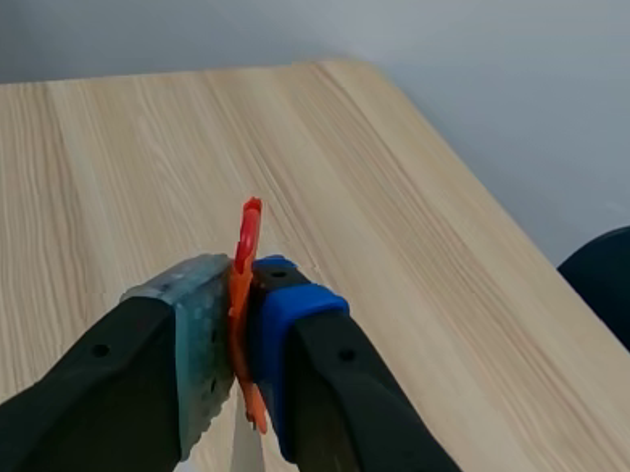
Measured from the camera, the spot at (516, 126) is 809 millimeters away.
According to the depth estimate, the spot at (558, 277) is 574 millimeters from the camera.
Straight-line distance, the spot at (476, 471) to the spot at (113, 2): 700 millimeters.
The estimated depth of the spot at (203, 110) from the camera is 664 millimeters.
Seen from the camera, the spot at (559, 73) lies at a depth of 756 millimeters.
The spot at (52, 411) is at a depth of 72 millimeters.
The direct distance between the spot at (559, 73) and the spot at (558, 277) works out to 301 millimeters.
